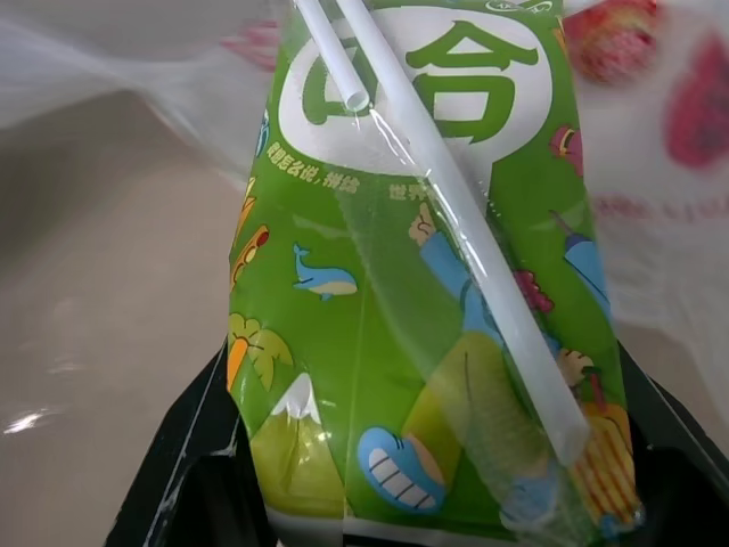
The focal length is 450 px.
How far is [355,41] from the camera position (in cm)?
7.6

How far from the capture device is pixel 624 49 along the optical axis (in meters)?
0.17

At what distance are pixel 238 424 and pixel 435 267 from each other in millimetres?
35

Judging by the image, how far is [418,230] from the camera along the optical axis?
0.208 feet

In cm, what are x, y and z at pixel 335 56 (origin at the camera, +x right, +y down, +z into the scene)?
(-0.4, -3.6, 7.4)

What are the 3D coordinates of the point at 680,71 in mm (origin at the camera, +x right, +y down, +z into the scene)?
(114, -71, 157)

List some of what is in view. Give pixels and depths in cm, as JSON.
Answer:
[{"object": "wrapped straw", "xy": [457, 227], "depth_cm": 6.2}]

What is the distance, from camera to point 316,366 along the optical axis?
2.36 inches

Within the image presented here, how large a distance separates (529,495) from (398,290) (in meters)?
0.03

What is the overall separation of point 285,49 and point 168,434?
2.69 inches

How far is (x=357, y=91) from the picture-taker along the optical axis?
7.1 cm

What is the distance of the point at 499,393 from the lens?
58 millimetres

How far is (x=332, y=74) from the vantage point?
0.07m

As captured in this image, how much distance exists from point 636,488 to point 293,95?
3.13 inches

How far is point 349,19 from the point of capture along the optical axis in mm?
78
